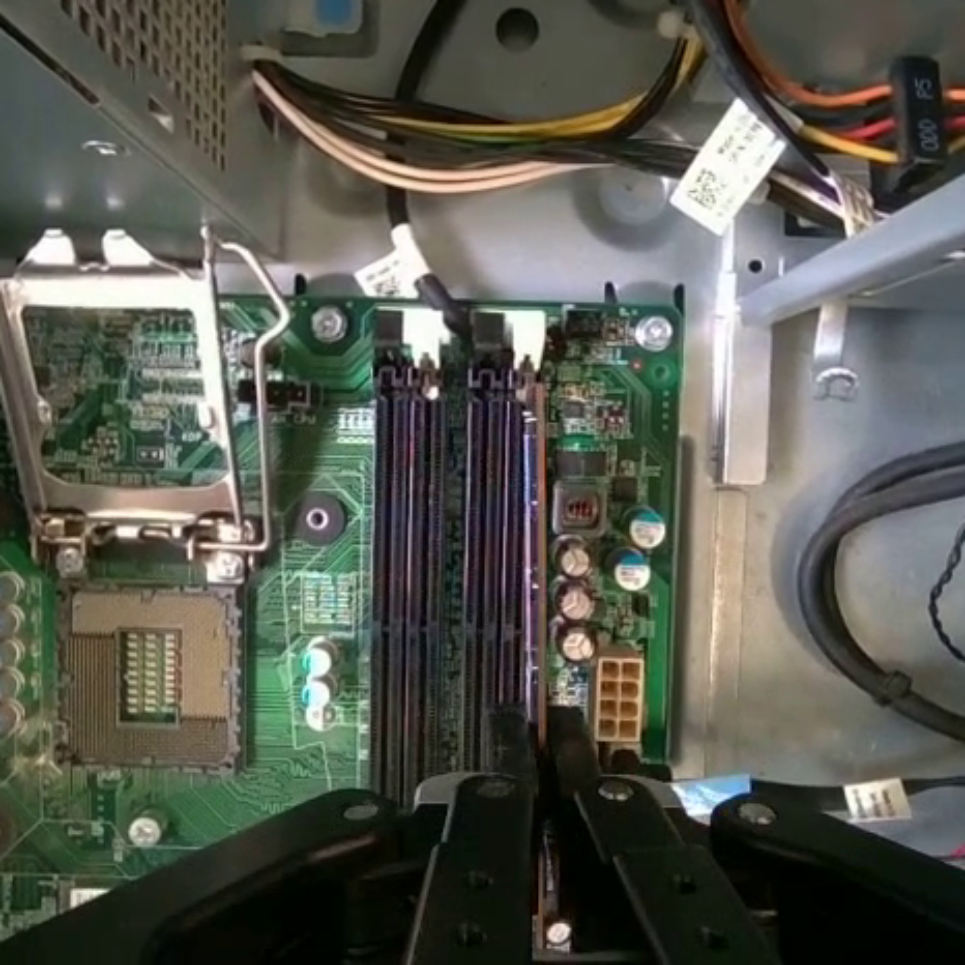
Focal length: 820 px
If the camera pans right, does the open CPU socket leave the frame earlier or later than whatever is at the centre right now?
earlier

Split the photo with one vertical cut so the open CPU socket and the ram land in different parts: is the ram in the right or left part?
right

